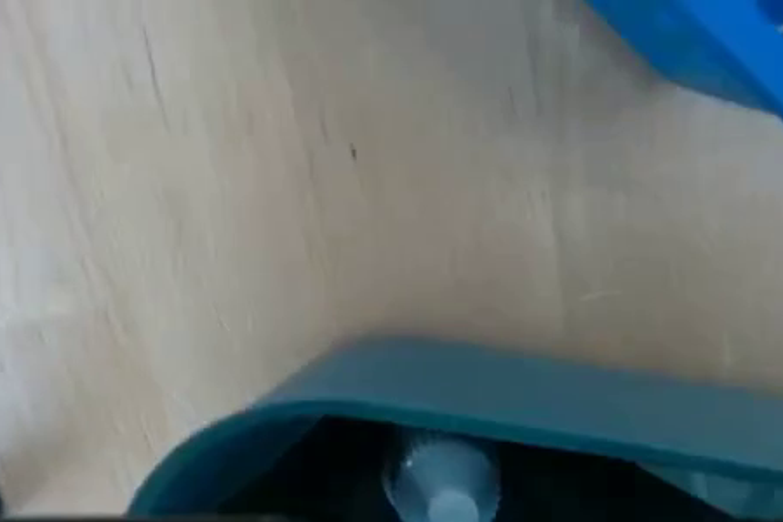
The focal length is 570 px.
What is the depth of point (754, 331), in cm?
11.8
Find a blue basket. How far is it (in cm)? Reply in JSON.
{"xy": [780, 56], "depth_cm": 5.5}
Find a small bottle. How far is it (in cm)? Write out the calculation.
Location: (444, 474)
Opposite edges: (385, 488), (498, 488)
Size in pixels = 498 - 385 = 113 px
Actual size: about 1.6 cm
Depth = focal length * actual size / size in pixels = 570 * 1.6 / 113 = 8.1 cm
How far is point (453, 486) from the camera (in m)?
0.07
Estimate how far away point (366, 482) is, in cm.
7.4
